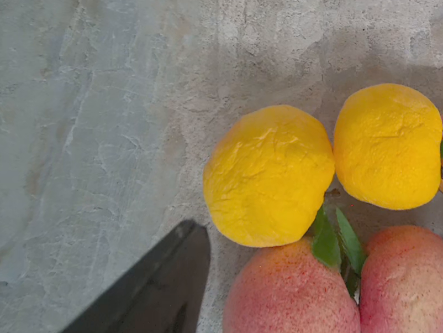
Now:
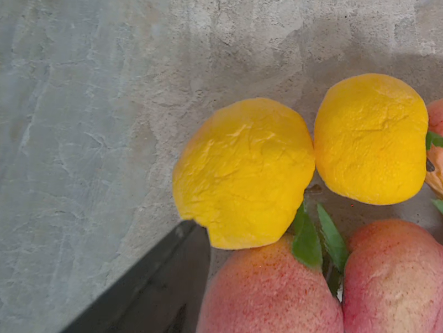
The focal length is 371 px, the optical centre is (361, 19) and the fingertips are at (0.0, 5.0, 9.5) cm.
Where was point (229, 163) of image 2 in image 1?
[256, 164]
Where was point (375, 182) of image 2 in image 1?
[391, 186]
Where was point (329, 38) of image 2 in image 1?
[347, 50]
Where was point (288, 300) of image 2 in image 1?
[308, 297]
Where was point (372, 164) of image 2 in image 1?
[388, 169]
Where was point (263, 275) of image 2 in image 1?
[285, 272]
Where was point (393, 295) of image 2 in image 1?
[409, 296]
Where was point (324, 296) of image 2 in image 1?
[342, 295]
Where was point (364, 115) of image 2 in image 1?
[381, 122]
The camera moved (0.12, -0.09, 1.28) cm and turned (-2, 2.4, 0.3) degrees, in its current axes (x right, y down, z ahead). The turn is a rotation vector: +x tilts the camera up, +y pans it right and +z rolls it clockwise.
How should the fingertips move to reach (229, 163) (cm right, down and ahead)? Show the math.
Match in image 1: (256, 164)
Lens distortion: small
With the camera's turn undone = (256, 164) rotated by (2, -2.4, -0.3) degrees = (241, 152)
Shift in x = 241 - 229 = 12 px
Pixels from centre = 241 - 361 = -120 px
Depth = (focal length * move right - pixels from centre * move ahead) / shift = (371 * 0.12 - (-120) * 1.28) / 12 = (44.52 - (-153.6)) / 12 = 198.12 / 12 = 16.5 cm
Right of the camera: about -5.8 cm
Down from the camera: about 6.0 cm
From the fingertips = (right, down, depth) - fingertips = (-5.8, 6.0, 16.5) - (0.0, 5.0, 9.5) = (-5.8, 1.0, 7.0) cm
Between the fingers? no
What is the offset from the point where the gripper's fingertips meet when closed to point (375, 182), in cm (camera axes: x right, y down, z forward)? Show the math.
Match in image 1: (391, 186)
Lens distortion: small
With the camera's turn undone = (391, 186) rotated by (2, -2.4, -0.3) degrees = (376, 170)
Shift in y = 170 - 182 = -12 px
Pixels from centre = 170 - 19 = 151 px
Depth = (focal length * move down - pixels from centre * move ahead) / shift = (371 * (-0.09) - 151 * 1.28) / (-12) = (-33.39 - 193.28) / (-12) = -226.67 / (-12) = 18.9 cm
Right of the camera: about 0.7 cm
Down from the camera: about 7.7 cm
From the fingertips = (right, down, depth) - fingertips = (0.7, 7.7, 18.9) - (0.0, 5.0, 9.5) = (0.7, 2.7, 9.4) cm
Between the fingers? no
